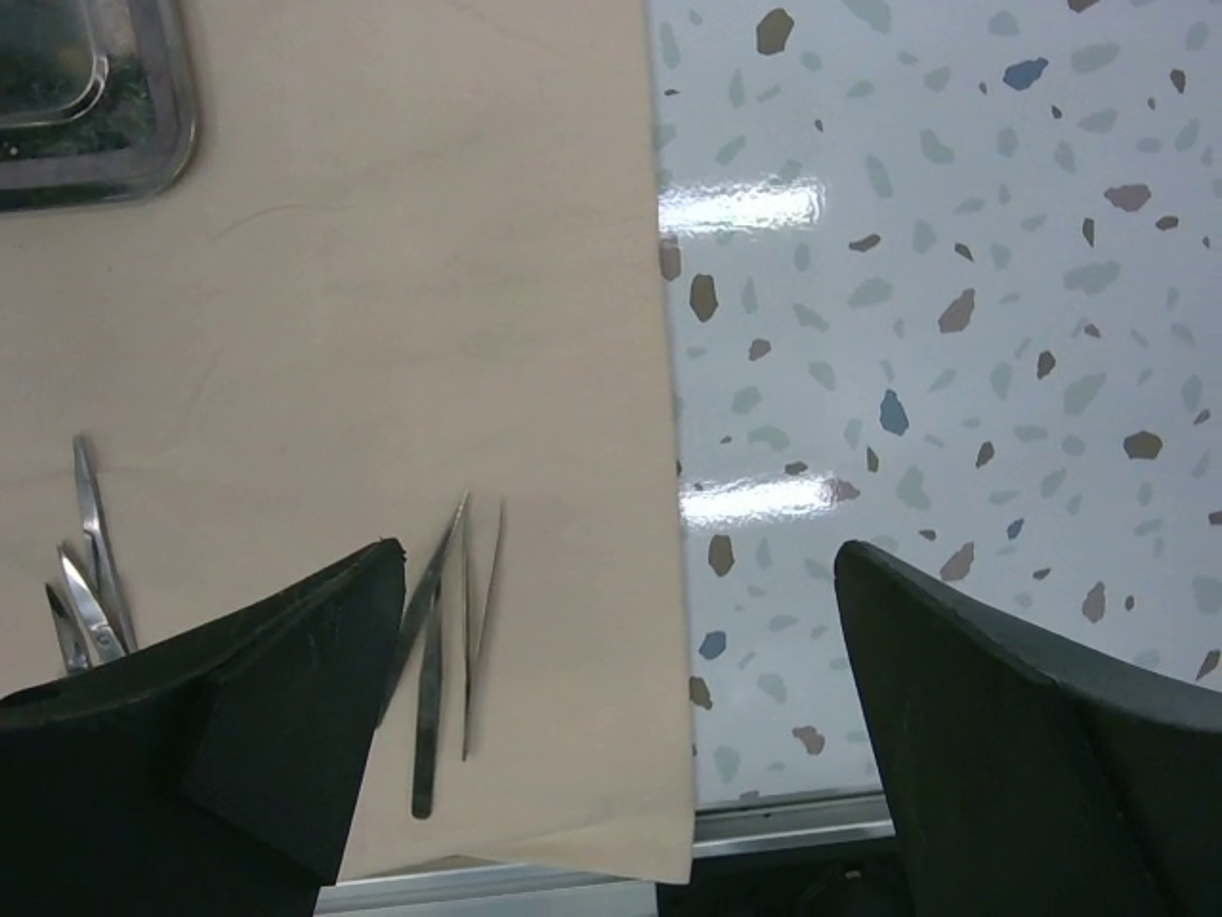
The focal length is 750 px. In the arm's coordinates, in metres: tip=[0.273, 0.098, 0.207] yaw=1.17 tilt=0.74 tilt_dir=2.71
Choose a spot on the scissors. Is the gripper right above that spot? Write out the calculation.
Scissors: pixel (90, 616)
Going straight down, the gripper lands at: (613, 450)
Gap right in the image ≈ -0.241 m
Gap up in the image ≈ -0.075 m
Image right, in the arm's axes = (cos(yaw), sin(yaw)) = (cos(1.17), sin(1.17)) = (0.390, 0.921)
Image up, in the arm's axes = (-sin(yaw), cos(yaw)) = (-0.921, 0.390)
Move = gap right · image right + gap up · image up = -0.241 · (0.390, 0.921) + (-0.075) · (-0.921, 0.390) = (-0.025, -0.251) m
Target = tip + move = (0.273, 0.098) + (-0.025, -0.251) = (0.248, -0.153) m
Length of the move = √((-0.025)² + (-0.251)²) = 0.252 m
Lined up (within 0.02 m)? 0.252 ≥ 0.02, so no
